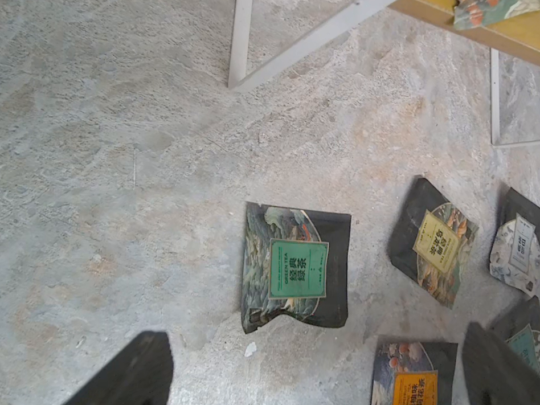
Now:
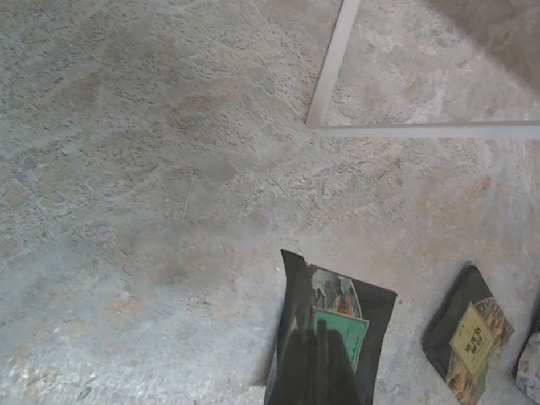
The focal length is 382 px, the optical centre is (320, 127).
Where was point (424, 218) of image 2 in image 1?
[364, 146]
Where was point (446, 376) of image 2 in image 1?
[418, 278]
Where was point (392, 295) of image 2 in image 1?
[347, 217]
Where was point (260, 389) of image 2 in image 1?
[238, 316]
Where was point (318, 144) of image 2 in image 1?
[245, 101]
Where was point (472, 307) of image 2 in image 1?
[429, 214]
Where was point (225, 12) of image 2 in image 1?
[131, 9]
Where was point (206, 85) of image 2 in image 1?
[128, 73]
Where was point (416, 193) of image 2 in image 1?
[351, 126]
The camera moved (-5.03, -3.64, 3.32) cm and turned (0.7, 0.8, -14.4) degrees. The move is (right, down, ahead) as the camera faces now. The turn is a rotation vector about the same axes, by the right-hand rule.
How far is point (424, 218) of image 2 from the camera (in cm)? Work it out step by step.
In image 1: (364, 146)
Lens distortion: small, but non-square pixels can throw off triangulation
Estimated depth ≈ 28.3 cm
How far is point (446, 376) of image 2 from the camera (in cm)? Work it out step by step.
In image 1: (418, 278)
Lens distortion: small, but non-square pixels can throw off triangulation
Estimated depth ≈ 28.9 cm
